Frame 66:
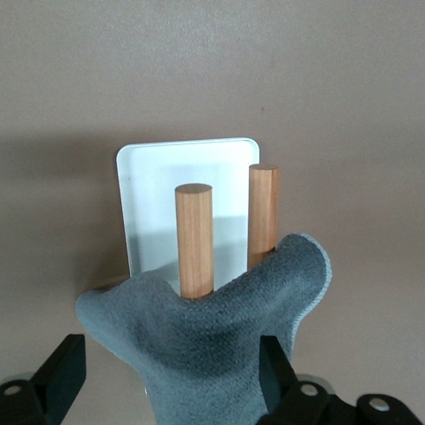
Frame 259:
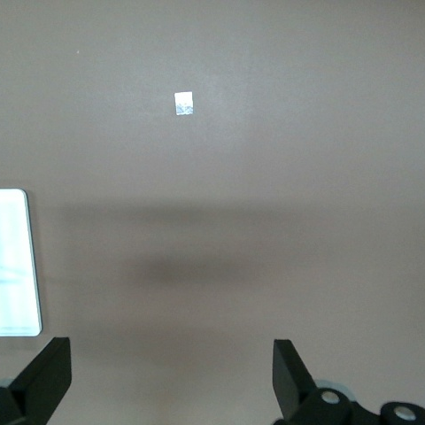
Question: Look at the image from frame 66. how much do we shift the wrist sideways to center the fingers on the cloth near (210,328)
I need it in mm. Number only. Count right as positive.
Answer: +17

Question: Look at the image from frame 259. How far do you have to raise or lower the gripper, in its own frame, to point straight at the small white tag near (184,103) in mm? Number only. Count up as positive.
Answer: +194

